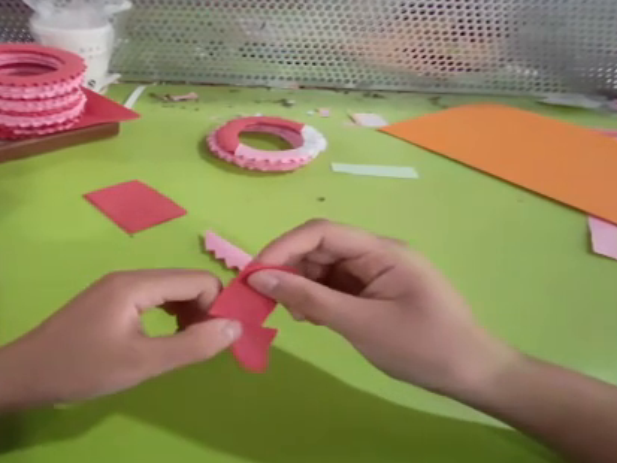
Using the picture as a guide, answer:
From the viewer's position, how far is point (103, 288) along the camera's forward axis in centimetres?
18.9

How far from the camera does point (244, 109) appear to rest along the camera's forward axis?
0.58 m

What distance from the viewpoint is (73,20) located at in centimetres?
45.8

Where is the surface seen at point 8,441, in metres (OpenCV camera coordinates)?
(-0.130, 0.124, 0.187)

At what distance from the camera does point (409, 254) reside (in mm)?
215

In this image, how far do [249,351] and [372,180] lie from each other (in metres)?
0.30

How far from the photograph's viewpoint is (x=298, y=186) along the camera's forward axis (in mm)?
444

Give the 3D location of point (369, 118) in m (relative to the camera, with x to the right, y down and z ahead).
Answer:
(0.069, -0.182, 0.613)

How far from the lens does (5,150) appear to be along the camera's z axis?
0.38 meters

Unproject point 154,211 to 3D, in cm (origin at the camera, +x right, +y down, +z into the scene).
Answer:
(-12.1, -2.0, 36.3)

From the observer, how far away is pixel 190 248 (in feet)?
1.09

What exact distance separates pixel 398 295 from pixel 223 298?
0.231ft

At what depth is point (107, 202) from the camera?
1.193 feet

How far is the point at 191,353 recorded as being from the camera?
0.19 metres
